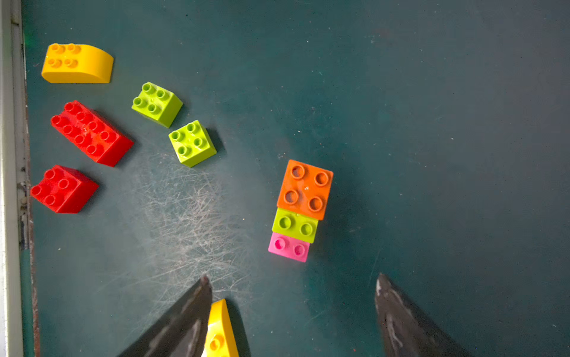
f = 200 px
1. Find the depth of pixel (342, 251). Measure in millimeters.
205 mm
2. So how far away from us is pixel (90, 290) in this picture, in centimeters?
19.2 cm
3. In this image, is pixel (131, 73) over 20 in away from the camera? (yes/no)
No
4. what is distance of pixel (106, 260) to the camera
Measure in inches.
7.8 in
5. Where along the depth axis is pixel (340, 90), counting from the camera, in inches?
9.6 in
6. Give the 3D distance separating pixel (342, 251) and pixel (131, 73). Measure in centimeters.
31.2 cm
